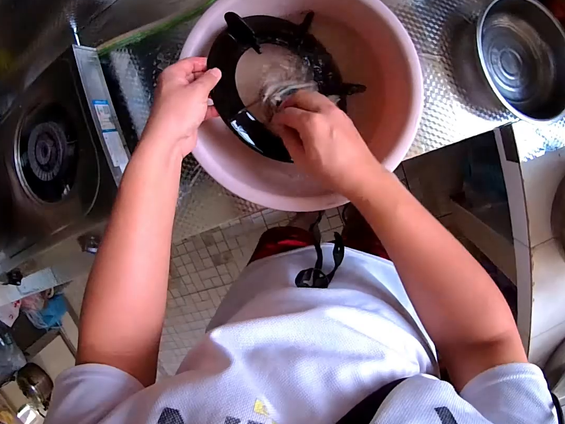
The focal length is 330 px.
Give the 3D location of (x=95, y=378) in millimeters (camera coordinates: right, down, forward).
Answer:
(-172, 155, 235)

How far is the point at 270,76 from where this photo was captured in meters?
0.453

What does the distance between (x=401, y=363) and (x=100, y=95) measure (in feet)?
2.006

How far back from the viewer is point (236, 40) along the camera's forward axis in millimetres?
381

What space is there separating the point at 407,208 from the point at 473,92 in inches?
12.82

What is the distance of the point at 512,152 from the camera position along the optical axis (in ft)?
1.609

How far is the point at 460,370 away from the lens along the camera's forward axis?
0.264 m

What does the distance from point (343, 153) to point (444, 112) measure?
0.919 ft

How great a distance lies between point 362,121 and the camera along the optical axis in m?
0.500

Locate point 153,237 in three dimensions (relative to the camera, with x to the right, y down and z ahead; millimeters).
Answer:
(-132, 26, 313)

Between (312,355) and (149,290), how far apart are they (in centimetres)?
17.7

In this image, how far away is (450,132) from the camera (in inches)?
18.97

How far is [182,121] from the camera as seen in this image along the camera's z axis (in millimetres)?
305

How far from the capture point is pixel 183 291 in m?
1.526

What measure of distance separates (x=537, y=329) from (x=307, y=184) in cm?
65.8

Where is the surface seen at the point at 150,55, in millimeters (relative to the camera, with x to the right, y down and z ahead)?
(-246, -297, 522)

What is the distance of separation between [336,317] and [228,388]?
122 mm

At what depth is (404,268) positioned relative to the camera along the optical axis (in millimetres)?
324
